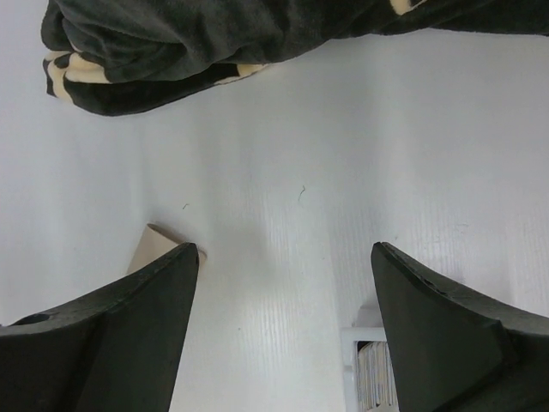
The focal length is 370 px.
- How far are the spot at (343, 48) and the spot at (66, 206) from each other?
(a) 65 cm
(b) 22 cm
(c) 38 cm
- (c)
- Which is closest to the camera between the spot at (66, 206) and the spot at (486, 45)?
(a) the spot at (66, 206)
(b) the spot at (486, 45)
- (b)
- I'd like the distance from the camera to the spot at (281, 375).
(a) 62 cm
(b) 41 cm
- (b)
